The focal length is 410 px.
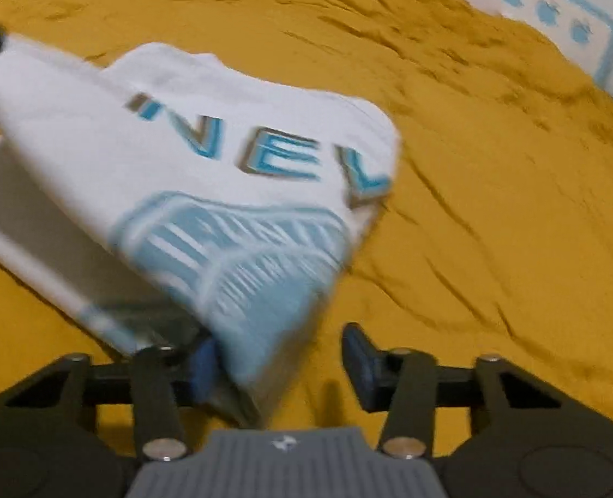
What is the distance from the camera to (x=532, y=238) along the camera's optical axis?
360 millimetres

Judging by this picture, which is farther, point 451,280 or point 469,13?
point 469,13

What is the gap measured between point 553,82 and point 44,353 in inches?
51.82

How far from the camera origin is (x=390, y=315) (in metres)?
0.239

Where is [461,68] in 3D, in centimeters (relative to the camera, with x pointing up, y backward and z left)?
(43.5, -87.8, -38.3)

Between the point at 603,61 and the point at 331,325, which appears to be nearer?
the point at 331,325

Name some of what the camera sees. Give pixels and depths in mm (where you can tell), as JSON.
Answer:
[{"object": "shirt", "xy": [192, 173]}, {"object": "yellow bedspread", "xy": [508, 195], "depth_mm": 416}]

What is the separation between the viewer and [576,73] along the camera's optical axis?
40.82 inches

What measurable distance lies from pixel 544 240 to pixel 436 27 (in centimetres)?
100.7

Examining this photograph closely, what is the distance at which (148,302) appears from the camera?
0.615 ft

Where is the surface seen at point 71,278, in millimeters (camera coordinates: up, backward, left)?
(-16, -182, 118)

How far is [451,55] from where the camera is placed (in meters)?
0.999

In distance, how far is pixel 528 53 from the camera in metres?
1.048

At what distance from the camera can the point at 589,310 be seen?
0.991ft

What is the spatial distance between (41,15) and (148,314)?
2.102 ft

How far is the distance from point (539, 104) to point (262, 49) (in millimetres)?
727

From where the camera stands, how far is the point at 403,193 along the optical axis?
35.3 cm

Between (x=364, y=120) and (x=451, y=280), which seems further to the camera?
(x=364, y=120)
